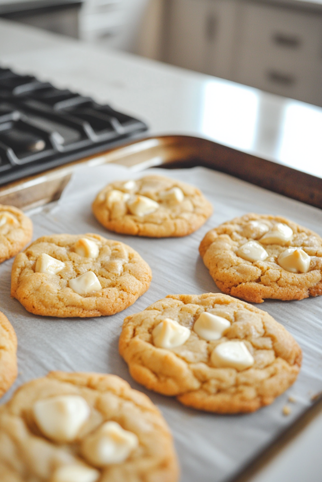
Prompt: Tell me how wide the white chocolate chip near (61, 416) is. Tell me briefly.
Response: 2.1 centimetres or so.

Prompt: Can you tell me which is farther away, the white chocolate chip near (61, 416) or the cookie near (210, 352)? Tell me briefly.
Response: The cookie, I'd say.

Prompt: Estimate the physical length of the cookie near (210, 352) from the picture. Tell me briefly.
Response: About 8.2 centimetres, I think.

